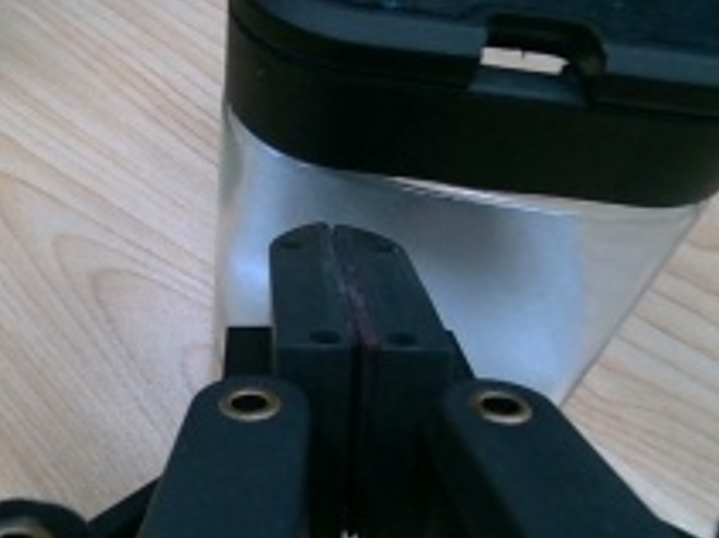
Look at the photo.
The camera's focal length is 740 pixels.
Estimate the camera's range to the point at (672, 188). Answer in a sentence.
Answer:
The depth of the point at (672, 188) is 9.8 cm.
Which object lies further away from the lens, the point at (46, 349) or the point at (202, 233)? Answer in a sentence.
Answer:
When the point at (46, 349) and the point at (202, 233) are compared by camera distance, the farther is the point at (202, 233).
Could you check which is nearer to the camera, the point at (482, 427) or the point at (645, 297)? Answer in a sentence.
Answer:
From the camera's viewpoint, the closer of the point at (482, 427) and the point at (645, 297) is the point at (482, 427).
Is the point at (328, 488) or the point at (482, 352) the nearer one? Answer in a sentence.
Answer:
Out of the point at (328, 488) and the point at (482, 352), closest to the camera is the point at (328, 488).
